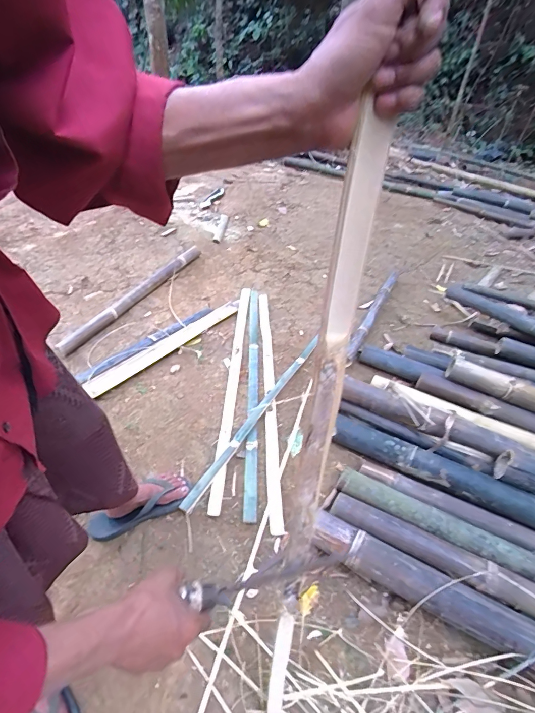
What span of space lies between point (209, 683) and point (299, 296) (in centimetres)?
139.7

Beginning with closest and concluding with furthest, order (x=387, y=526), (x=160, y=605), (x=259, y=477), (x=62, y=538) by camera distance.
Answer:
(x=160, y=605), (x=62, y=538), (x=387, y=526), (x=259, y=477)

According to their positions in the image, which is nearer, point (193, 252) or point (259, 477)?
point (259, 477)

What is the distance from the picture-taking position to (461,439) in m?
1.12

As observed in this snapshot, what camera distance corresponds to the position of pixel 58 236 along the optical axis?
1931mm

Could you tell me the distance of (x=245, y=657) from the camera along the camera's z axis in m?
0.79

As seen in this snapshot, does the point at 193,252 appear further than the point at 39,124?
Yes

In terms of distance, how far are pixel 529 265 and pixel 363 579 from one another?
211.8cm

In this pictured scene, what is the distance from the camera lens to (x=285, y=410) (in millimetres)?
1261

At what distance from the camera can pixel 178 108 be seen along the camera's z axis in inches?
11.17

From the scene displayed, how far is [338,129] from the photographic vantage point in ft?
0.88

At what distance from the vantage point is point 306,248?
2.08m

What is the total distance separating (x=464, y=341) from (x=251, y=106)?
5.094ft

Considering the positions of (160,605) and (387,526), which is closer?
(160,605)

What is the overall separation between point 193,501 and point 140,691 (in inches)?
15.36

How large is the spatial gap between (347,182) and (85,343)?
4.527ft

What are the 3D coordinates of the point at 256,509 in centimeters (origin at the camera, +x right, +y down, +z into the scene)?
(-3.1, 41.8, 103.7)

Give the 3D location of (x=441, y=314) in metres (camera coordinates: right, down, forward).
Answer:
(0.829, -0.198, 1.808)

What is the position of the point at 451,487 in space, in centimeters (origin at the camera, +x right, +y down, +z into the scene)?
(50.8, 36.0, 104.6)

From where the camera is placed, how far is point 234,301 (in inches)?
66.09

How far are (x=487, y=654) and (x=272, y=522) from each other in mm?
538

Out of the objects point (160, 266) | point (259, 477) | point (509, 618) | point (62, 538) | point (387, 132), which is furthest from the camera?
point (160, 266)

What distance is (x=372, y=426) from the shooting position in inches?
47.08
